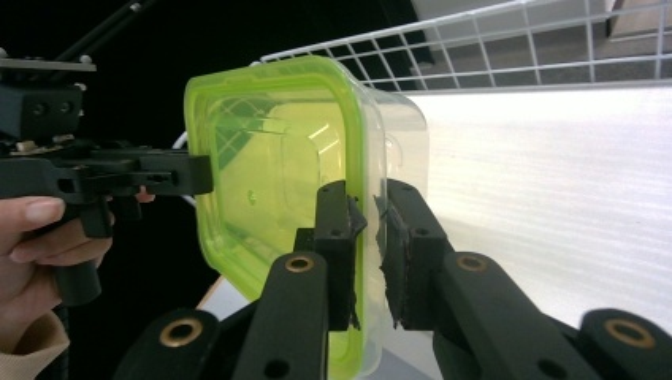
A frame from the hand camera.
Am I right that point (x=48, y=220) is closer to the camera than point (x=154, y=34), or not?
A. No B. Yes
B

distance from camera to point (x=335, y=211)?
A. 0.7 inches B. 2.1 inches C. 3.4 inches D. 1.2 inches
C

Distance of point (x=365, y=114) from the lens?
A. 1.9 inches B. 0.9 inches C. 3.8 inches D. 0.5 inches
C

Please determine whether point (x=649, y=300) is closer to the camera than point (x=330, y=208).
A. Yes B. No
B

